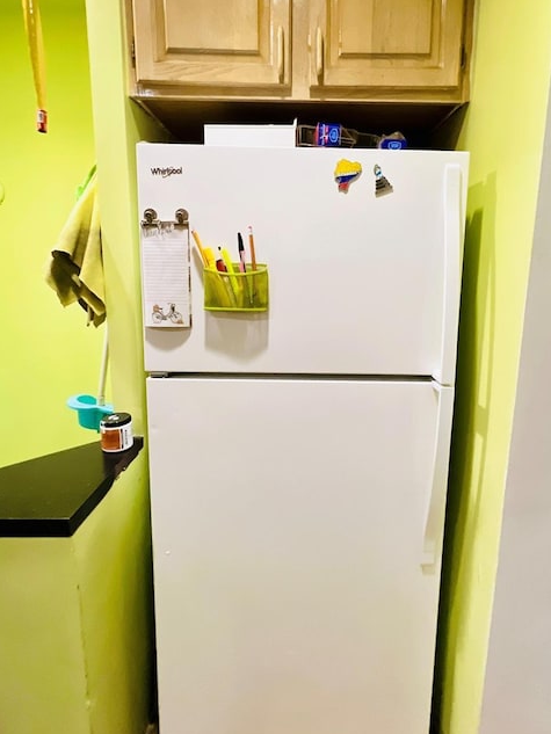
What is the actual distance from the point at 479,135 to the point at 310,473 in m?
0.94

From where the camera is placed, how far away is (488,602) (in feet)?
3.37

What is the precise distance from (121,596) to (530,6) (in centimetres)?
163

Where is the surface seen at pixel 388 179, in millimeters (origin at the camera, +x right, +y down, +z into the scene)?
(252, -420, 922)

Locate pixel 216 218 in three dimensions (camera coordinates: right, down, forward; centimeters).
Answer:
(-13, -34, 97)

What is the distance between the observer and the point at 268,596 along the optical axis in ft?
3.90

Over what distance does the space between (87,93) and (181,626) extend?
6.00 ft

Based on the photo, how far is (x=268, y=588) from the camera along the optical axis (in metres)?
1.18

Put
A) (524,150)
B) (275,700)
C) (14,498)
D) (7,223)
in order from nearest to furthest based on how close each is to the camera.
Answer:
(524,150) → (14,498) → (275,700) → (7,223)

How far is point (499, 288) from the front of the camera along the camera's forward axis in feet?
3.08

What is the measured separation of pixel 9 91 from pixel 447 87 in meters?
1.62

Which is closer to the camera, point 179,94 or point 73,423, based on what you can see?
point 179,94

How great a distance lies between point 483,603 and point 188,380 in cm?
87

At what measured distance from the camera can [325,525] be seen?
113 cm

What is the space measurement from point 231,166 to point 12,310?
137 cm

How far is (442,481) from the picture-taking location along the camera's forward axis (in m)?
1.05

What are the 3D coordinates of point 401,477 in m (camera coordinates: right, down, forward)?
(0.31, 0.27, 1.09)

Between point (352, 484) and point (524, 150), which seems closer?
point (524, 150)

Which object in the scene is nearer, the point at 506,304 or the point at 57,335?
the point at 506,304

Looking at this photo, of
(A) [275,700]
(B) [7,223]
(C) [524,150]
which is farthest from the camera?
(B) [7,223]

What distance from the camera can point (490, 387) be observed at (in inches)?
39.1

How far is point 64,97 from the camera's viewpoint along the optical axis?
1643 millimetres

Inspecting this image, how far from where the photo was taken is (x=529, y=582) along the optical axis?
988 mm
